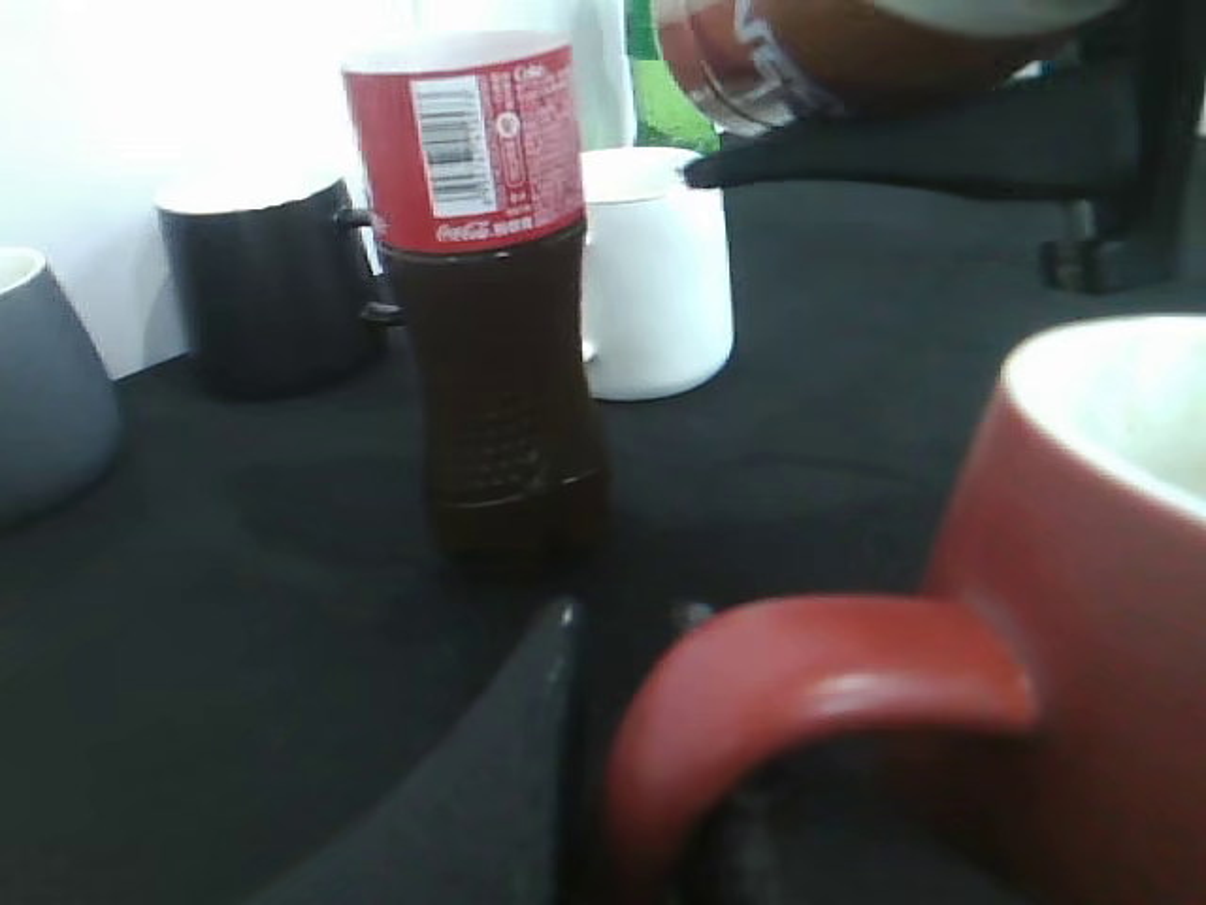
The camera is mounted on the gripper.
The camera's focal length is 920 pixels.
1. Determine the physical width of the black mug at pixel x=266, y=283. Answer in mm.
80 millimeters.
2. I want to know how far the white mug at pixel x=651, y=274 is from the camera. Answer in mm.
356 millimeters.
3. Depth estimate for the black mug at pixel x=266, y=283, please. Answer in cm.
39.1 centimeters.
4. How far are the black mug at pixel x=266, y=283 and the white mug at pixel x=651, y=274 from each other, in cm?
16.4 centimeters.
